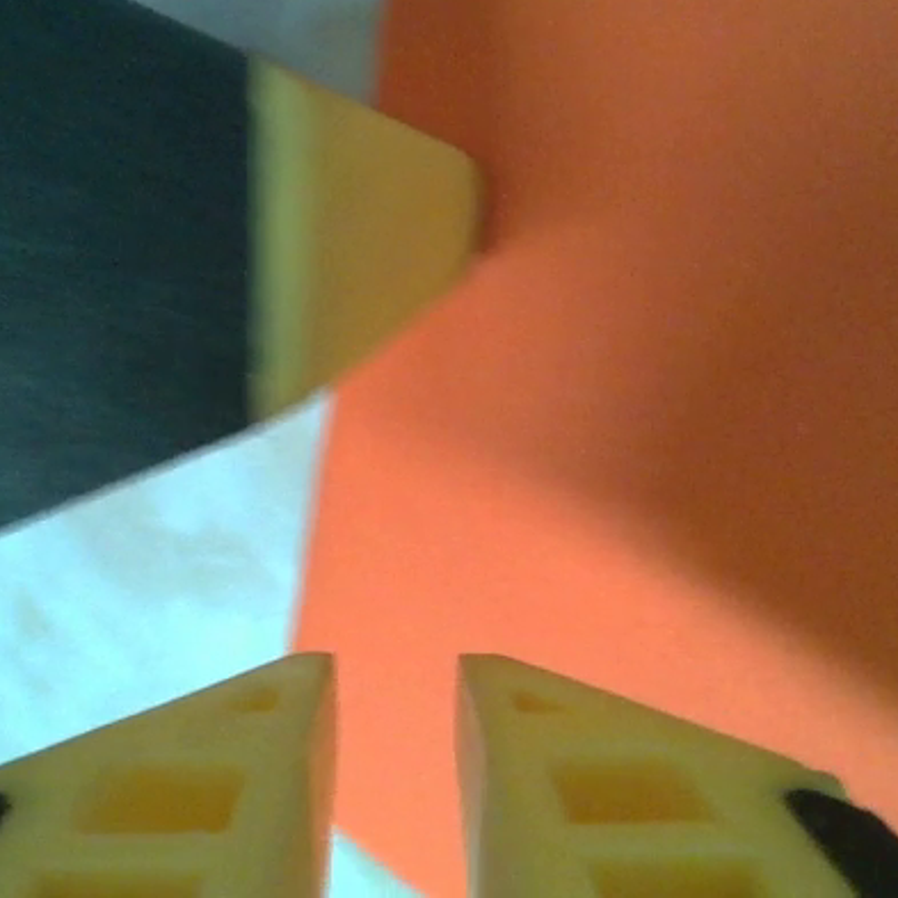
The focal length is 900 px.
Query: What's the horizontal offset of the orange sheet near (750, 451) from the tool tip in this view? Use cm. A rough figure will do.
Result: right: 4
